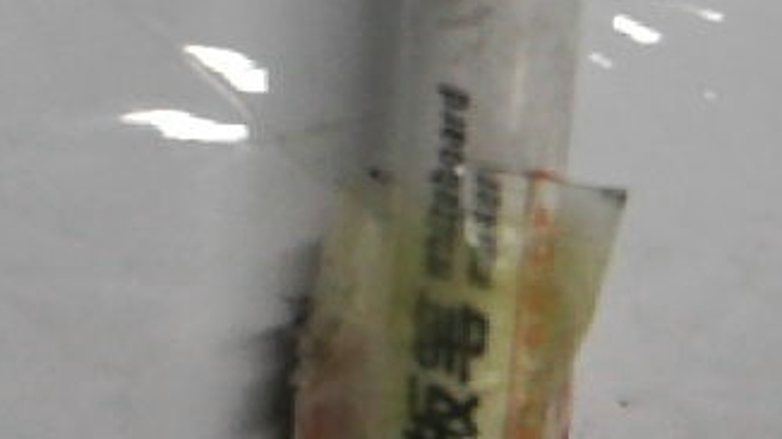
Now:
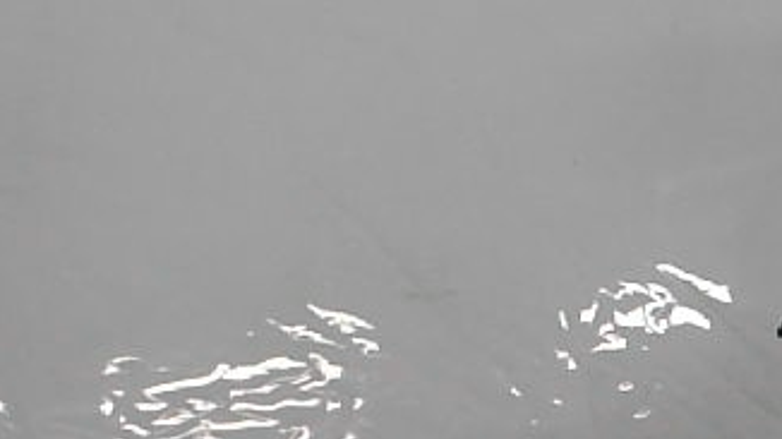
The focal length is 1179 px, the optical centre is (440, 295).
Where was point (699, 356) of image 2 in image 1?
out of view
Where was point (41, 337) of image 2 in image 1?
out of view
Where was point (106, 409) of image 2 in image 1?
out of view
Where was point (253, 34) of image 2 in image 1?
out of view
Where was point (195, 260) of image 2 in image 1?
out of view
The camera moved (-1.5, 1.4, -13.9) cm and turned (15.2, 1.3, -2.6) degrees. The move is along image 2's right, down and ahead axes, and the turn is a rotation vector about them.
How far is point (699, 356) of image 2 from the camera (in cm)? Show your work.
Match in image 1: out of view, so can't triangulate
Estimated depth: about 29.1 cm
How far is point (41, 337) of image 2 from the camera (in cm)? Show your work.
Match in image 1: out of view, so can't triangulate
Estimated depth: about 22.4 cm
